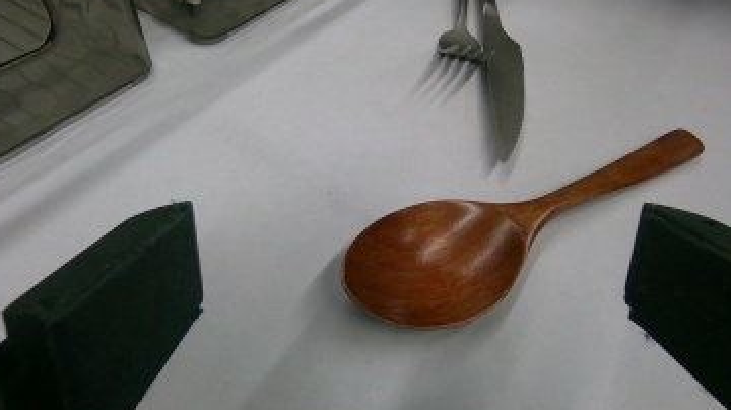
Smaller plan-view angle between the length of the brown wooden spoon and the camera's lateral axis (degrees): 28 deg
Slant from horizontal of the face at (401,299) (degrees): 26 deg
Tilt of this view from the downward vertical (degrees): 37 deg
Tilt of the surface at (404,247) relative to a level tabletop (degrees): 5 deg
